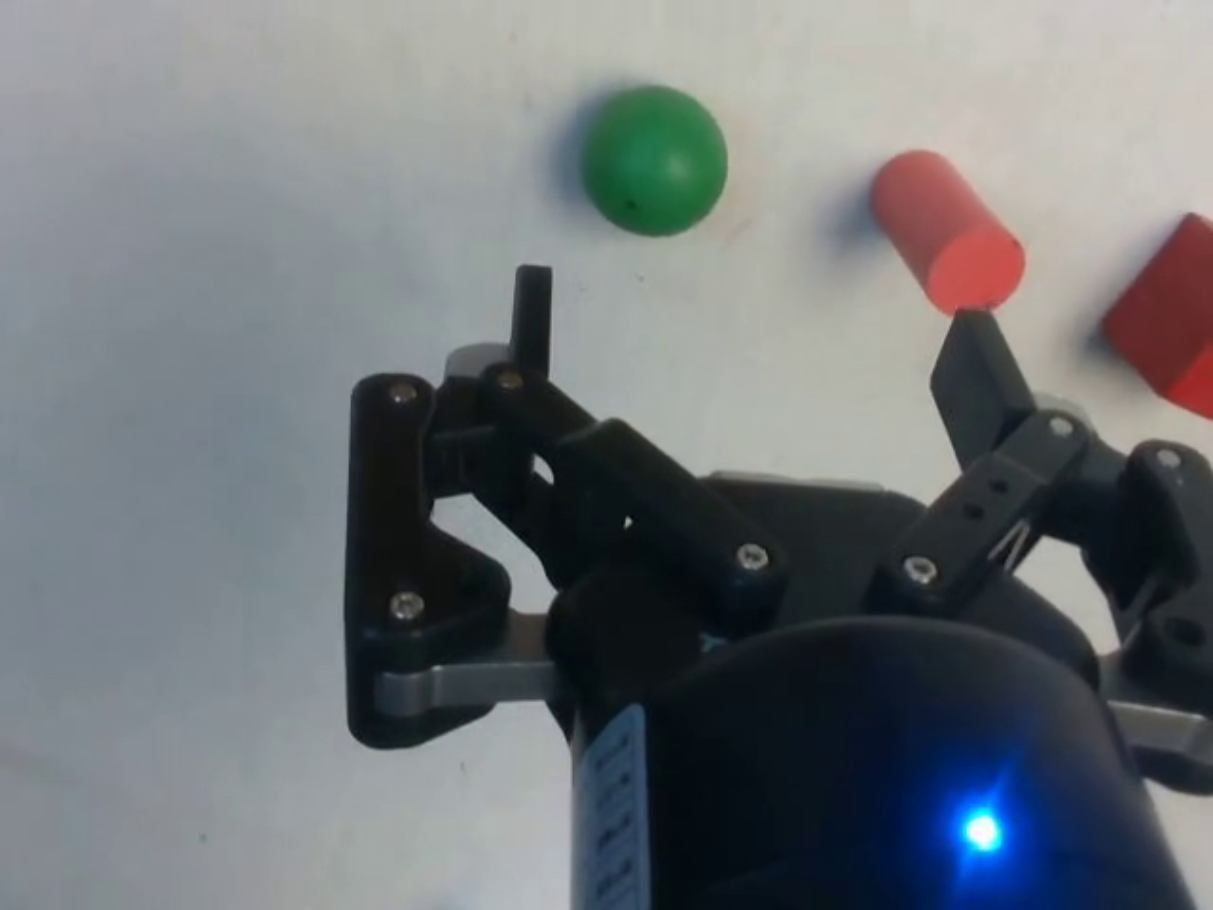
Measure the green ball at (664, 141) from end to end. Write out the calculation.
Actual span ~ 4.2 cm
Edges: (622, 227), (688, 95)
Apparent span = sqrt((688 - 622)**2 + (227 - 95)**2) = 148 px
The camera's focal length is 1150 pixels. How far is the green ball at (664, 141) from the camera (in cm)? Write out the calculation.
Distance = focal length * actual span / apparent span = 1150 * 4.2 / 148 = 32.6 cm
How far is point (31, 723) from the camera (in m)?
0.496
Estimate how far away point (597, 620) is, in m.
0.138
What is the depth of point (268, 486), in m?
0.431
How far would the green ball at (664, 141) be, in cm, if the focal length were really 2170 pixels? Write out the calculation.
Distance = focal length * actual span / apparent span = 2170 * 4.2 / 148 = 61.6 cm
